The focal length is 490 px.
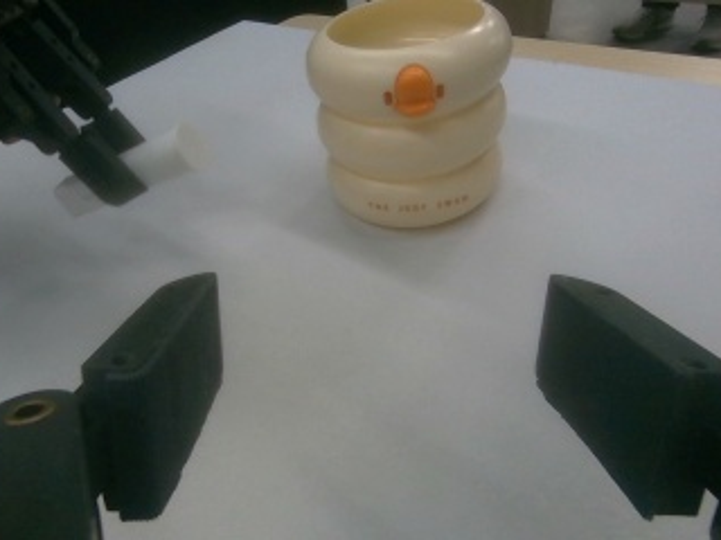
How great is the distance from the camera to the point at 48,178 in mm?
377

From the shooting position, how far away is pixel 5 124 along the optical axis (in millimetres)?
205

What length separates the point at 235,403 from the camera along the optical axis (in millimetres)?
214

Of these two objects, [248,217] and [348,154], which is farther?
[248,217]

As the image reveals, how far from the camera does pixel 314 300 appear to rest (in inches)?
10.02

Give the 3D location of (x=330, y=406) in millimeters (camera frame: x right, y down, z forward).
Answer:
(-13, 58, 209)

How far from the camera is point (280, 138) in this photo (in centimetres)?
38.0

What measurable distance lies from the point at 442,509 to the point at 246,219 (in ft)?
0.678

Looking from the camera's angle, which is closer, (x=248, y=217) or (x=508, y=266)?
(x=508, y=266)

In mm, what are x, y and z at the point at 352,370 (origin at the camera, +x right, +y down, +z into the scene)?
(-4, 45, 221)

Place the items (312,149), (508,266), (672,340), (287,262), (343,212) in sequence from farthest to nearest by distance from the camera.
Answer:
(312,149)
(343,212)
(287,262)
(508,266)
(672,340)

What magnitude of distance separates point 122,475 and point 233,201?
0.276m

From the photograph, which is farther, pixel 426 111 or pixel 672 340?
pixel 426 111

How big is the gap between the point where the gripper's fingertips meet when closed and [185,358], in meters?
0.048

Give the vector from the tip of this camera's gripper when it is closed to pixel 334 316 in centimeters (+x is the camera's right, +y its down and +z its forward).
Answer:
(-1.6, 1.7, 13.2)

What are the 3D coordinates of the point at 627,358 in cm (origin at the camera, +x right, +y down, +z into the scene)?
(4.2, 1.4, 7.9)

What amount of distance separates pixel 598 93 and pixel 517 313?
0.231 meters

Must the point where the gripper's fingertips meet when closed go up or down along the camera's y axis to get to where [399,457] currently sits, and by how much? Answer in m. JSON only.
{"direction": "down", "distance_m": 0.066}

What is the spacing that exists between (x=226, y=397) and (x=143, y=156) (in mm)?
134

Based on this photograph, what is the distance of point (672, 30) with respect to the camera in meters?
2.051

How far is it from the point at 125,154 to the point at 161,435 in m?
0.232

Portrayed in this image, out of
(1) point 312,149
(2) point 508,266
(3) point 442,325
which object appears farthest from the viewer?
(1) point 312,149

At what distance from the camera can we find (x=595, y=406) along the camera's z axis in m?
0.086

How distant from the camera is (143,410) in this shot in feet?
0.209

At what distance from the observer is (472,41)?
0.223m

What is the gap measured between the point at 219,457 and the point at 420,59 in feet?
0.622

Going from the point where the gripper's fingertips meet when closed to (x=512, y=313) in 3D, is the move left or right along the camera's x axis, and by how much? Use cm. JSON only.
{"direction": "right", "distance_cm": 6.9}
